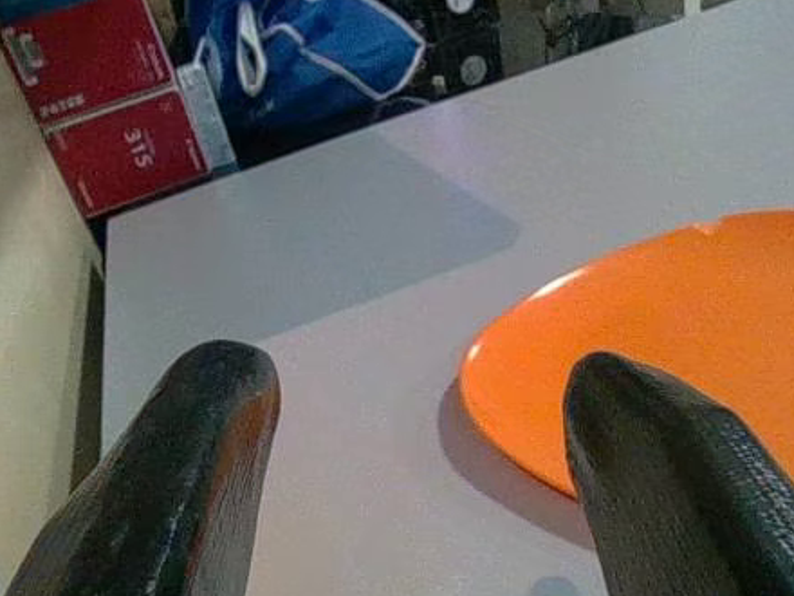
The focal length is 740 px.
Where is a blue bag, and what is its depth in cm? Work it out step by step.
Pixel: (298, 49)
Edges: (192, 30), (414, 30)
Span in the image = 414 - 192 = 222 px
True span ≈ 27.8 cm
Distance from the camera = focal length · true span / span in the image = 740 · 27.8 / 222 = 92.7 cm
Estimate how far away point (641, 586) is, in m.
0.080
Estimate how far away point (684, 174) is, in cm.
50.2
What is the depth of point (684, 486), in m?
0.069
